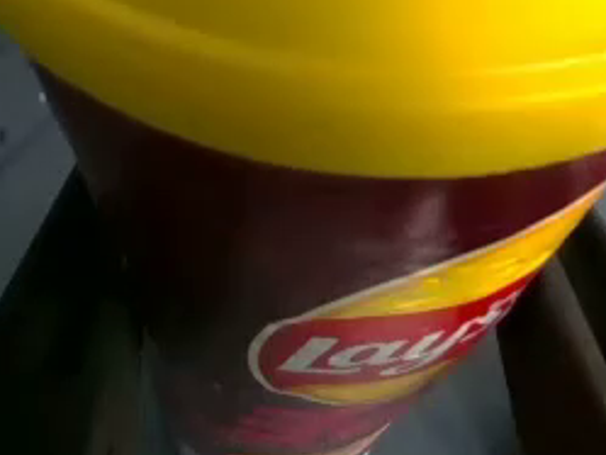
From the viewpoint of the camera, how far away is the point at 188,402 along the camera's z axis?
111 mm

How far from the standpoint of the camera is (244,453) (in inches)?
4.76

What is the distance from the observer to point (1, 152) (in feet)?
1.053

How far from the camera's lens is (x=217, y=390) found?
9.7 cm

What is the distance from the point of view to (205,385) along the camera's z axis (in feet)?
0.320

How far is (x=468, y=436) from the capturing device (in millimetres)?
270

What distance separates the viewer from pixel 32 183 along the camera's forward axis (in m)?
0.321
